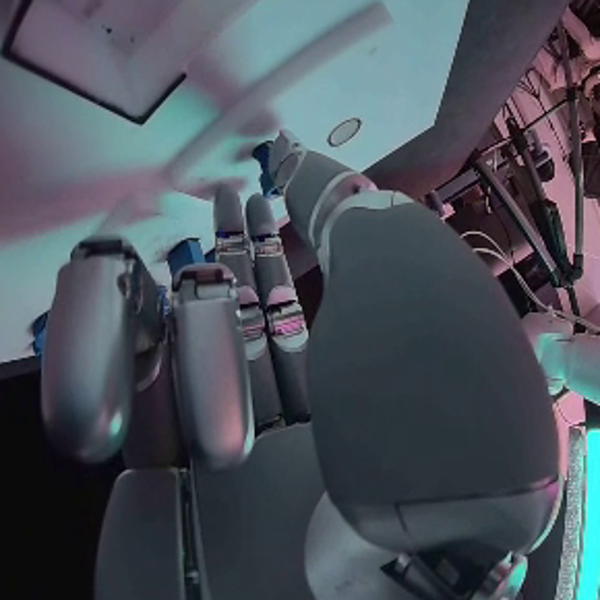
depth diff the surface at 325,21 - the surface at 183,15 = 33 mm
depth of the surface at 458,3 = 88 mm
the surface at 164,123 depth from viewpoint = 88 mm
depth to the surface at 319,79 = 101 mm
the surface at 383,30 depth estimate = 90 mm
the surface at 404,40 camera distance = 102 mm
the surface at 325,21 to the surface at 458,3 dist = 77 mm
